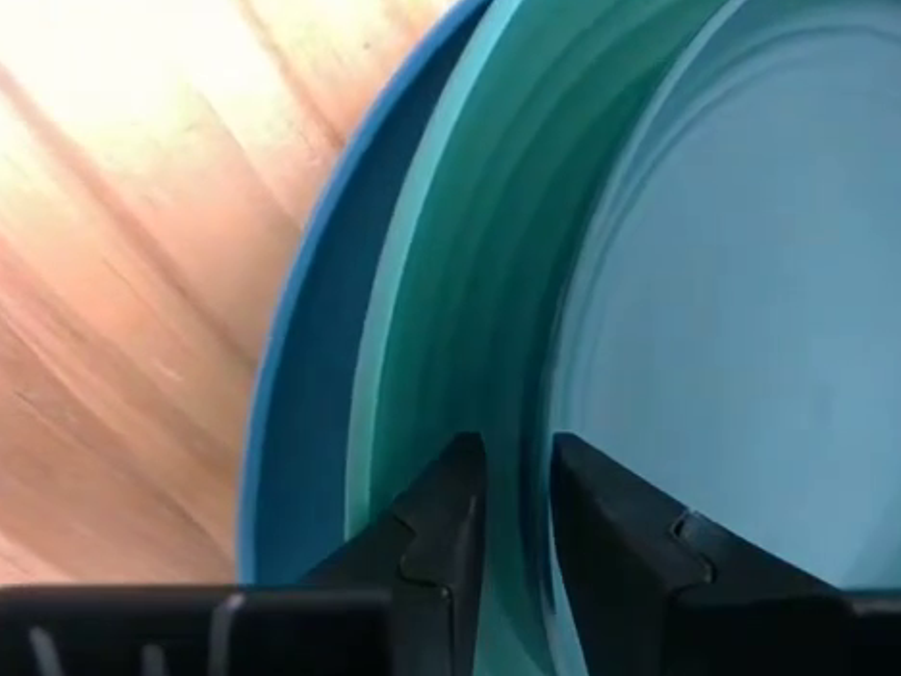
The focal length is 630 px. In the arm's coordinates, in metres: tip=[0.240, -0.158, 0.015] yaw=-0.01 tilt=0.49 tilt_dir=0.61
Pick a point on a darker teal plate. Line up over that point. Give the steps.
Darker teal plate: at (480, 316)
Spot straight below the gripper: (503, 442)
Offset right in the picture ≈ -0.005 m
Offset up in the picture ≈ 0.024 m
Picture right, in the arm's axes = (cos(yaw), sin(yaw)) = (cos(-0.01), sin(-0.01)) = (1.000, -0.010)
Picture up, in the arm's axes = (-sin(yaw), cos(yaw)) = (0.010, 1.000)
Move = offset right × picture right + offset up × picture up = -0.005 × (1.000, -0.010) + 0.024 × (0.010, 1.000) = (-0.005, 0.024) m
New position = tip + move = (0.240, -0.158) + (-0.005, 0.024) = (0.235, -0.134) m
Distance to move = √((-0.005)² + 0.024²) = 0.025 m
Already lined up (within 0.02 m)? 0.025 ≥ 0.02, so no
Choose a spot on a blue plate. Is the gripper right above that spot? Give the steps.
Blue plate: at (301, 405)
Spot straight below the gripper: (503, 442)
Offset right in the picture ≈ -0.037 m
Offset up in the picture ≈ 0.010 m
Picture right, in the arm's axes = (cos(yaw), sin(yaw)) = (cos(-0.01), sin(-0.01)) = (1.000, -0.010)
Picture up, in the arm's axes = (-sin(yaw), cos(yaw)) = (0.010, 1.000)
Move = offset right × picture right + offset up × picture up = -0.037 × (1.000, -0.010) + 0.010 × (0.010, 1.000) = (-0.037, 0.010) m
New position = tip + move = (0.240, -0.158) + (-0.037, 0.010) = (0.203, -0.148) m
Distance to move = √((-0.037)² + 0.010²) = 0.038 m
Lined up (within 0.02 m)? 0.038 ≥ 0.02, so no
